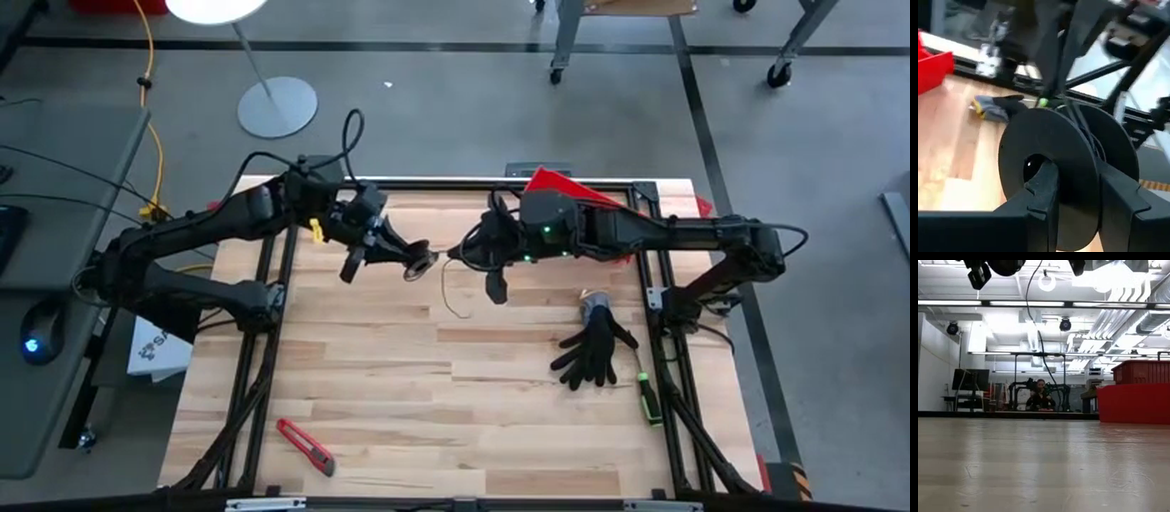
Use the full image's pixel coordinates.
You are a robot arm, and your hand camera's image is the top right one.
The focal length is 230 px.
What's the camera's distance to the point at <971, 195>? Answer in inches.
Maybe 16.7 inches.
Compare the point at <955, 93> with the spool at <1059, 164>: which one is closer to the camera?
That's the spool at <1059, 164>.
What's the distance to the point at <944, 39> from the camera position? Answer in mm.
Roughly 736 millimeters from the viewpoint.
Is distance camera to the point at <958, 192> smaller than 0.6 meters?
yes
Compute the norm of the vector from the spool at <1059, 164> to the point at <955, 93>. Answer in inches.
Roughly 22.2 inches.
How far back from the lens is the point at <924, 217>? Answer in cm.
3.6 centimeters or so.
